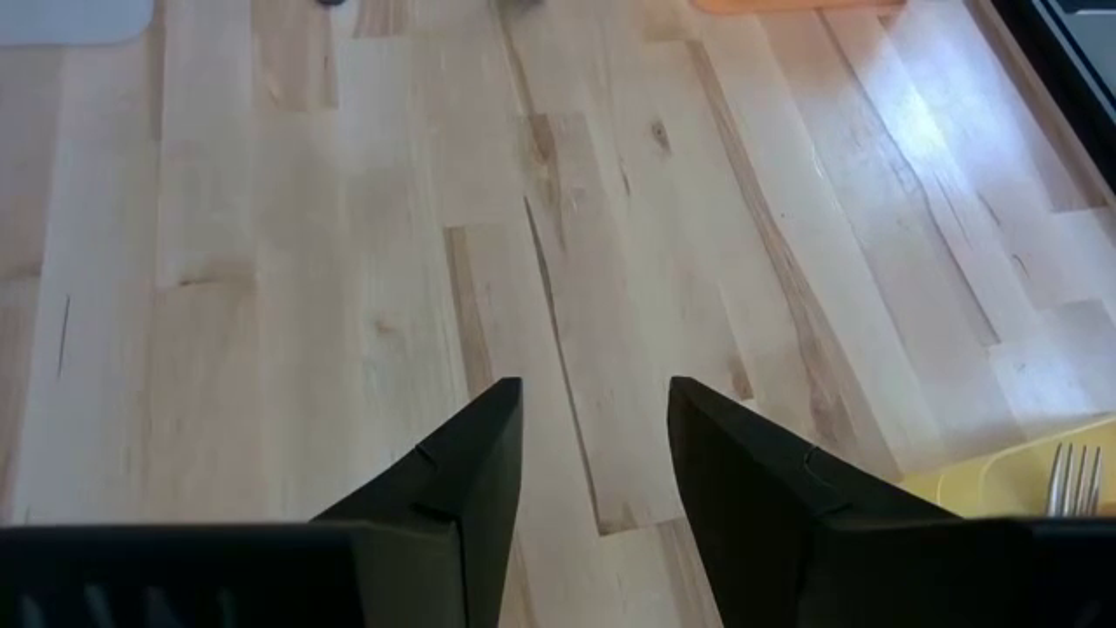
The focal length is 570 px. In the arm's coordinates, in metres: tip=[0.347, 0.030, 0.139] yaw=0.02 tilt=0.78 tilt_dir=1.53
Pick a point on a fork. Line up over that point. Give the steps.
Fork: pixel (1071, 496)
Going straight down, the gripper lands at: (560, 495)
Gap right in the picture ~ 0.242 m
Gap up in the picture ~ 0.003 m
Picture right, in the arm's axes = (cos(yaw), sin(yaw)) = (cos(0.02), sin(0.02)) = (1.000, 0.020)
Picture up, in the arm's axes = (-sin(yaw), cos(yaw)) = (-0.020, 1.000)
Move = gap right * picture right + gap up * picture up = 0.242 * (1.000, 0.020) + 0.003 * (-0.020, 1.000) = (0.242, 0.008) m
New position = tip + move = (0.347, 0.030) + (0.242, 0.008) = (0.589, 0.038) m
Length of the move = sqrt(0.242**2 + 0.008**2) = 0.242 m
Already lined up (within 0.02 m)? 0.242 >= 0.02, so no
